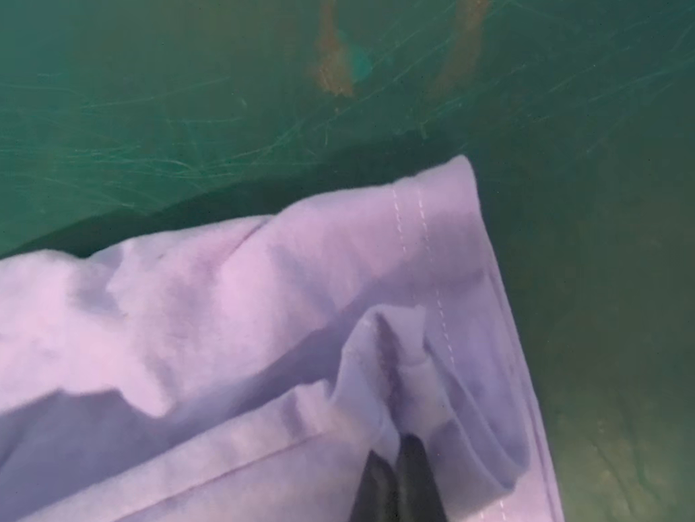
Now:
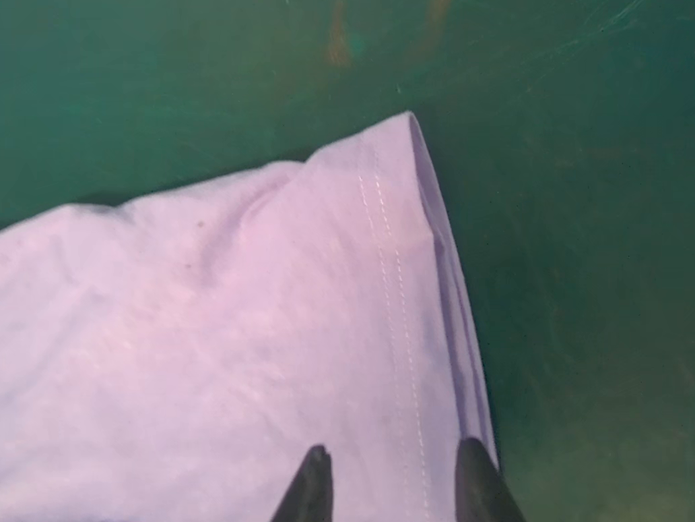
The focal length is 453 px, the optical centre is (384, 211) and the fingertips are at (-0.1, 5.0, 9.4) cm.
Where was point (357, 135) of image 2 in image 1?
[390, 186]
